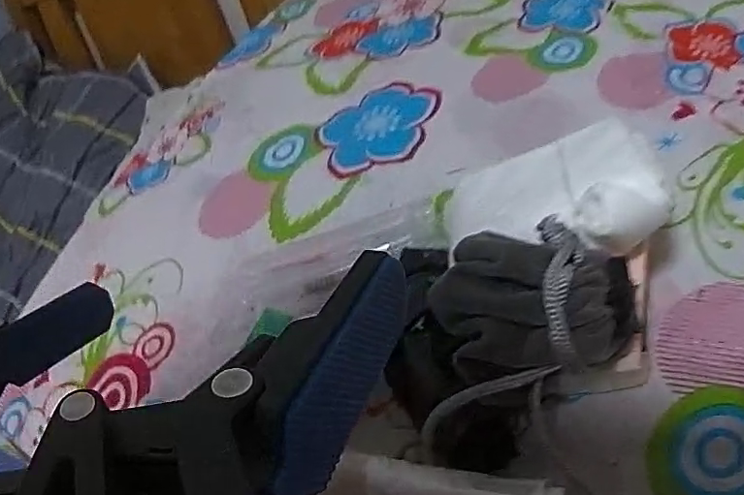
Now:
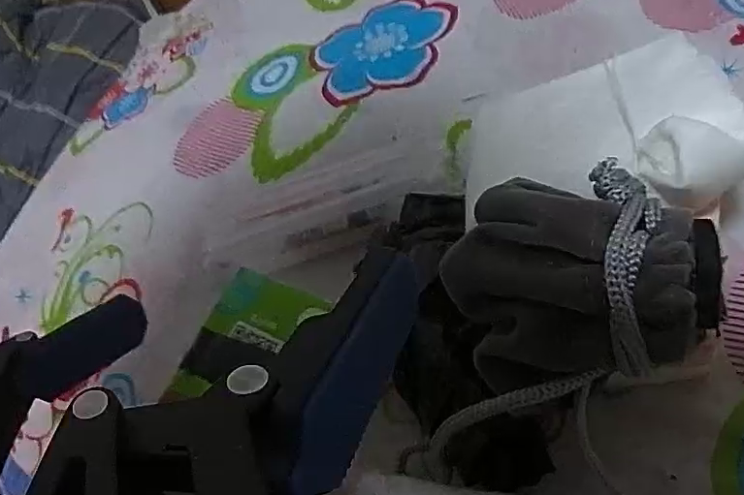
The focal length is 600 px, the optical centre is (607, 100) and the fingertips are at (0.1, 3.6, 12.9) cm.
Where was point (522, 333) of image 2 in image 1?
[487, 340]
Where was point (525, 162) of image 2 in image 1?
[492, 221]
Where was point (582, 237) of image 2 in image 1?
[529, 270]
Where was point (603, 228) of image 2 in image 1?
[543, 263]
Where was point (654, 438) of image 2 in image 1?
[599, 433]
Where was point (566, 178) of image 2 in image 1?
[521, 231]
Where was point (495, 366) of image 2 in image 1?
[469, 366]
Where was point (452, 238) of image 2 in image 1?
[437, 275]
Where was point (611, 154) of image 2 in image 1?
[554, 212]
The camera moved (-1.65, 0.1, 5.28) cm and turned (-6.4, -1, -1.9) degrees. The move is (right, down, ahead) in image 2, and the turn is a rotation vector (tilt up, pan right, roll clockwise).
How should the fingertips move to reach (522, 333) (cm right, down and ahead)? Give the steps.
In image 1: (487, 340)
Lens distortion: too large to triangulate
Depth: about 12.1 cm
Right of the camera: about -1.8 cm
Down from the camera: about 5.0 cm
From the fingertips = (right, down, depth) - fingertips = (-1.8, 5.0, 12.1) - (0.1, 3.6, 12.9) = (-1.9, 1.4, -0.8) cm
If I closed now, would that point be between the fingertips? maybe
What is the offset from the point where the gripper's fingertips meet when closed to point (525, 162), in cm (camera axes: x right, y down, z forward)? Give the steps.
In image 1: (492, 221)
Lens distortion: too large to triangulate
Depth: about 17.1 cm
Right of the camera = (x - centre x) * depth / focal length = (525 - 607) * 17.1 / 600 = -2.3 cm
Down from the camera = (y - centre y) * depth / focal length = (162 - 100) * 17.1 / 600 = 1.8 cm
From the fingertips = (right, down, depth) - fingertips = (-2.3, 1.8, 17.1) - (0.1, 3.6, 12.9) = (-2.4, -1.8, 4.2) cm
If I closed now, would that point be between the fingertips? no
